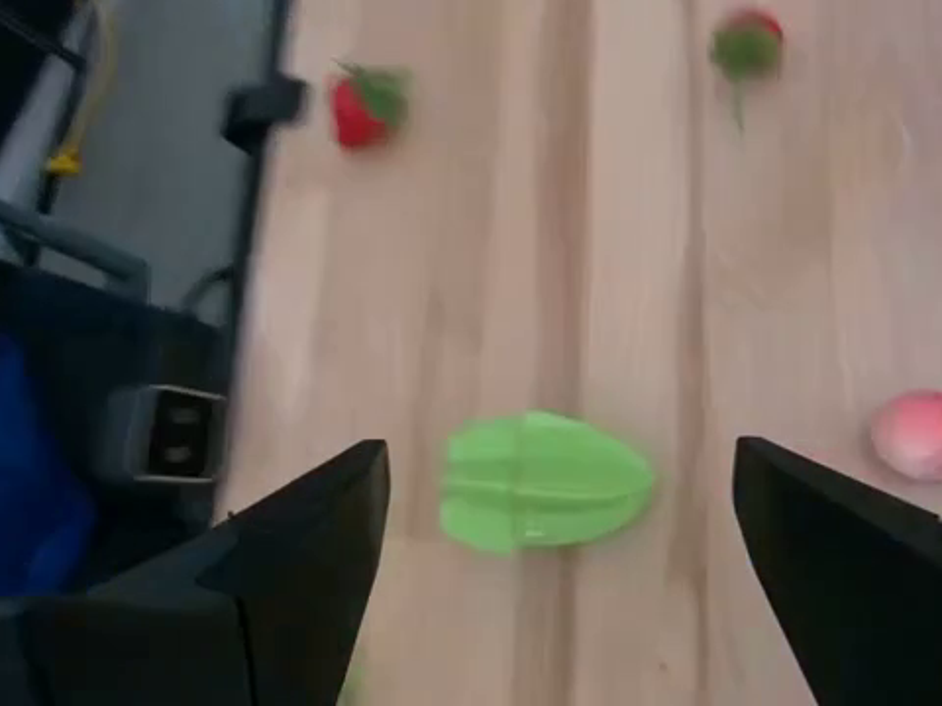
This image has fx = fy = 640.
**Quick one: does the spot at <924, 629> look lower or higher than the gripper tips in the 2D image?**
Lower

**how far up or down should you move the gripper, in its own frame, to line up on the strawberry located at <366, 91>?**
Up 0.069 m

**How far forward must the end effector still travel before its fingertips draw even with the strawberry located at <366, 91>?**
Around 0.234 m

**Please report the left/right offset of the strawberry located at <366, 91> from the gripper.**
Left 0.073 m

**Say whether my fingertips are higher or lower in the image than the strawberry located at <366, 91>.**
Lower

